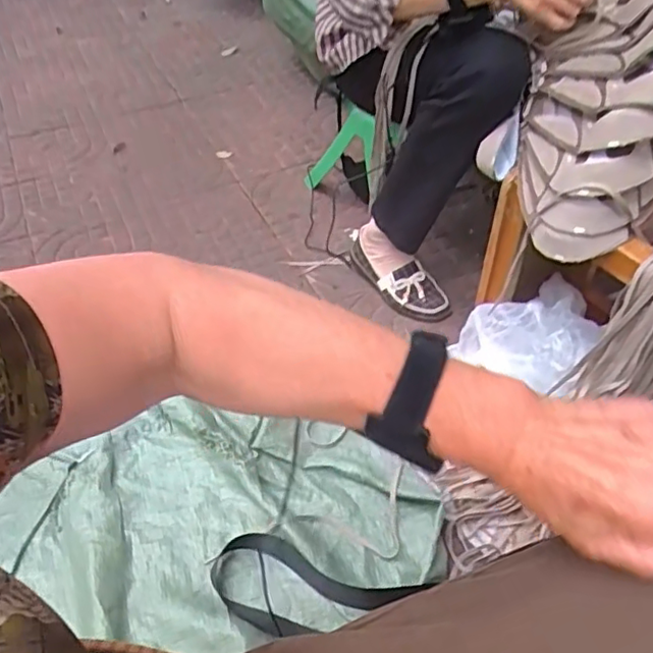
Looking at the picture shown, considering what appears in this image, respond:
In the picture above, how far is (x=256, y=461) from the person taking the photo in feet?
2.913

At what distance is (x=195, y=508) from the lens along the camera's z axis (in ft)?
2.836

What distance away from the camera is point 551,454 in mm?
335

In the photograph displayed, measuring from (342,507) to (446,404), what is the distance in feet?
1.890

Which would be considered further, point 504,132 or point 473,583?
point 504,132

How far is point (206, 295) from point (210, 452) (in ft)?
2.057

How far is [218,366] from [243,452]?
60.5cm

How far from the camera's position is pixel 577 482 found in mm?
330

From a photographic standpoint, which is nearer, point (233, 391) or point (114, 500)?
point (233, 391)

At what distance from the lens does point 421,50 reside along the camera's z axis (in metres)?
1.004

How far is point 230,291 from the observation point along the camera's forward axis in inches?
12.81

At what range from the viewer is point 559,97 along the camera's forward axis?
85.5cm

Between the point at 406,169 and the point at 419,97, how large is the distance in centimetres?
11.6

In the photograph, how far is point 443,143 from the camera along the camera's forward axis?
37.88 inches

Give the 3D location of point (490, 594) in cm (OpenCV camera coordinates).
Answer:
(9.8, 16.1, 37.7)

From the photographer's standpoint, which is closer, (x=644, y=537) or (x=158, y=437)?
(x=644, y=537)

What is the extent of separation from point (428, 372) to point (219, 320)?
0.119m

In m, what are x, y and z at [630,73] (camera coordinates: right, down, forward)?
(0.372, -0.310, 0.804)

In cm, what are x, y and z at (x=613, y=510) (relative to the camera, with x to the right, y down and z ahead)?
(14.5, 9.4, 32.2)

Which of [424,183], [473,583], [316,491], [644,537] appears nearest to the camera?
[644,537]

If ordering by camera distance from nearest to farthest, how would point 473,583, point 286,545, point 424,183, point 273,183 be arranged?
point 473,583
point 286,545
point 424,183
point 273,183

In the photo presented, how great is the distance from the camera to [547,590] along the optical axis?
1.181 feet

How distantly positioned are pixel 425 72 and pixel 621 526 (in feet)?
2.756
